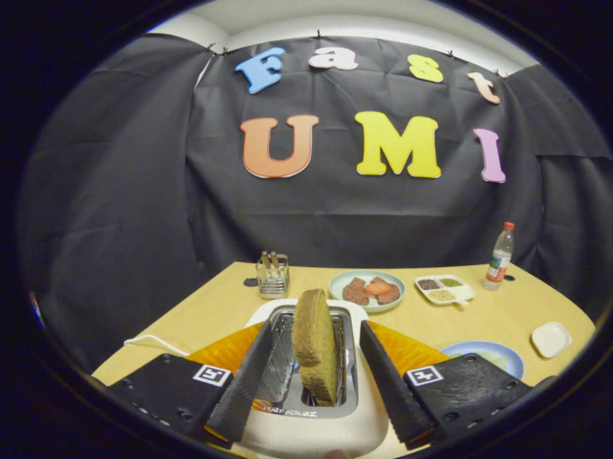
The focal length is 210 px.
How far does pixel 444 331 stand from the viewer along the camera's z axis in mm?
293

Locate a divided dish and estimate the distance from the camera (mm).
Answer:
[444, 289], 444 mm

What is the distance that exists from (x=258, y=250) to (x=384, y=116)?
78.7cm

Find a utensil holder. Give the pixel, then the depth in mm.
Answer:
(272, 275), 491 mm

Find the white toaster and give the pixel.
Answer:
(318, 427)

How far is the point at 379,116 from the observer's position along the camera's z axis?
2.126 ft

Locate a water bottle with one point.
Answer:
(500, 256)

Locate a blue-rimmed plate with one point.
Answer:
(509, 360)

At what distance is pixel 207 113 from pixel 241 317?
85.6 cm

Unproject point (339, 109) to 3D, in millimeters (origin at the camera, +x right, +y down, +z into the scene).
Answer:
(116, -538, 663)

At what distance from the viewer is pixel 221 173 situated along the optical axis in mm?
715

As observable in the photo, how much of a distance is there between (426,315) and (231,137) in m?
0.93

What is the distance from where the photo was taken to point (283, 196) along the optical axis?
29.34 inches

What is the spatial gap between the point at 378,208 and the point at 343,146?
0.978 ft

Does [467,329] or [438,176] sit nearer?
[467,329]

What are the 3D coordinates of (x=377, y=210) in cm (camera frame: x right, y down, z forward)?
(25.9, -8.3, 71.8)

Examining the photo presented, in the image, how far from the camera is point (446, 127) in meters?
0.61

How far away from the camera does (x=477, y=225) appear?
2.166ft

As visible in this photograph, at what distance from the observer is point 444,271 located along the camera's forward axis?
1.874ft

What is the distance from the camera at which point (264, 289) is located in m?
0.49

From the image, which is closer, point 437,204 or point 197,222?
point 437,204

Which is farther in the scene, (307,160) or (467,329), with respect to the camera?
(307,160)
